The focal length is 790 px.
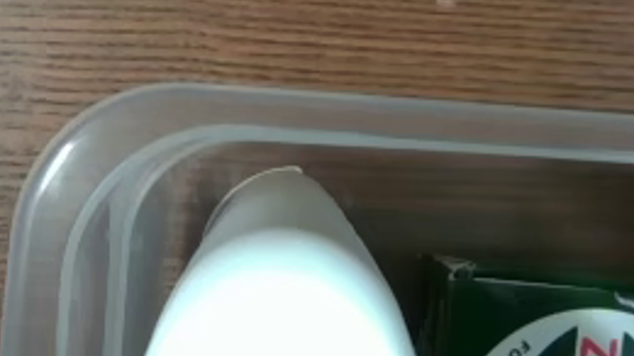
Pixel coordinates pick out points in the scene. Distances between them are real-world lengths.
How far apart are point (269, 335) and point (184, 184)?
109 mm

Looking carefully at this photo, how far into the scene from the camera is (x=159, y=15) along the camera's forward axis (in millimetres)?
186

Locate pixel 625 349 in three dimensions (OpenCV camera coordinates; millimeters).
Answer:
(62, 35, 164)

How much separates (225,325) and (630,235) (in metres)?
0.14

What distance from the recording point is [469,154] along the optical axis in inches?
7.66

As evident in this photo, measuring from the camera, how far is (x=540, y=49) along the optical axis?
0.20 metres

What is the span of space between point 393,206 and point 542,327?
0.156 ft

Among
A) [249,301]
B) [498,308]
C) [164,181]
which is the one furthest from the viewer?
[164,181]

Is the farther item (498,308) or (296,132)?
(296,132)

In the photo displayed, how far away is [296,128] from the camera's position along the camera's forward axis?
18.8cm

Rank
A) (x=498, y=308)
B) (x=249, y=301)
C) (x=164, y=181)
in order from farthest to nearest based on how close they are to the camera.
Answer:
(x=164, y=181) > (x=498, y=308) > (x=249, y=301)

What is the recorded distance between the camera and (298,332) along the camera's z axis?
0.08 metres

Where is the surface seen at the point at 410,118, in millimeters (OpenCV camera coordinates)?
(22, -15, 192)

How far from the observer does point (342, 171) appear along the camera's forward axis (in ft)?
0.63

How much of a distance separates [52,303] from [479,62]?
0.385ft

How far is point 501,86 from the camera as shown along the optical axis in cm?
19.5

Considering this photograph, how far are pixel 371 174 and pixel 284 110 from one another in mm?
26

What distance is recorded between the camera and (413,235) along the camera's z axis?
19.5 centimetres

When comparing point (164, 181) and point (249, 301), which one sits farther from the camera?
point (164, 181)

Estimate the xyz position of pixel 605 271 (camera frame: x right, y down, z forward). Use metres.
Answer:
(0.071, 0.023, 0.200)

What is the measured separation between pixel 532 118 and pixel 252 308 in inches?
5.07

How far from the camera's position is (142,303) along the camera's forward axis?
0.621 feet
